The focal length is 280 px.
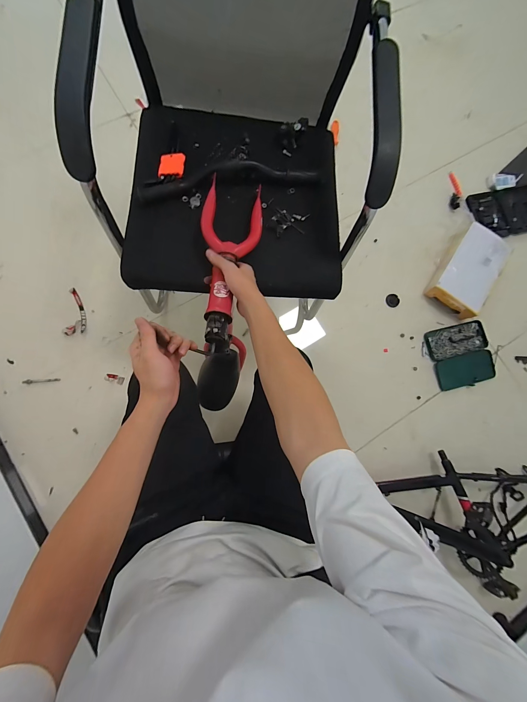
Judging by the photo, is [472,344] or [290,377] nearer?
[290,377]

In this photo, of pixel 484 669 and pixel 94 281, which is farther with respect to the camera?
pixel 94 281

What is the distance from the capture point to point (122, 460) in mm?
334

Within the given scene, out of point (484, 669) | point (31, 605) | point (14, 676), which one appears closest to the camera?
point (484, 669)

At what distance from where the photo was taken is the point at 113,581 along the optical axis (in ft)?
1.34

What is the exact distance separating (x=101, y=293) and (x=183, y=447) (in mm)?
742

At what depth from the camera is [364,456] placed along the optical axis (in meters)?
1.05

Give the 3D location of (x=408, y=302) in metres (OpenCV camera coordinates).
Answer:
(0.583, -0.194, 1.127)

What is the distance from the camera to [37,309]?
38.31 inches

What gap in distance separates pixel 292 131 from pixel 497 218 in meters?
1.08

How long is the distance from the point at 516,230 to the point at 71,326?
70.24 inches

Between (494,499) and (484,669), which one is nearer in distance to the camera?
(484,669)

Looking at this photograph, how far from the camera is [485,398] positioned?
1392 millimetres

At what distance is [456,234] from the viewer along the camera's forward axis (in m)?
1.16

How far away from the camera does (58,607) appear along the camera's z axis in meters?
0.26

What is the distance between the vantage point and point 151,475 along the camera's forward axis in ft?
1.65

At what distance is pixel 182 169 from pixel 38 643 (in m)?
0.73

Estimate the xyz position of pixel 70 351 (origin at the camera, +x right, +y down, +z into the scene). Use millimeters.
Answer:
(-670, 3, 972)

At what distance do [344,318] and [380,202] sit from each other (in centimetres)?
66.9

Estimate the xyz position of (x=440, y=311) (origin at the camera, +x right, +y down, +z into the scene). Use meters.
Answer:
(0.718, -0.159, 1.137)

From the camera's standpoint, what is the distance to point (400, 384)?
108.2 centimetres

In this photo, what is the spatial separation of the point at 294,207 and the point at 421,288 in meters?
0.77

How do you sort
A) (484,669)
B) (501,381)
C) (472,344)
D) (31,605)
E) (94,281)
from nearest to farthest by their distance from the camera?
(484,669) → (31,605) → (94,281) → (472,344) → (501,381)
